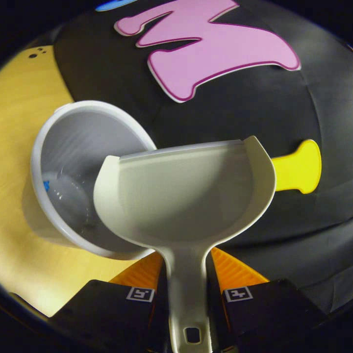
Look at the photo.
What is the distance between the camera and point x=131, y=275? about 8.6 centimetres
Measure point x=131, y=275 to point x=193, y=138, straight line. about 35.2 centimetres
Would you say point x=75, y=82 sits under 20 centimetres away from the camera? no
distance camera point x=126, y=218 about 15.9 centimetres
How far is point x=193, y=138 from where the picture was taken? about 37.7 centimetres
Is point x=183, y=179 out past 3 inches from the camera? yes
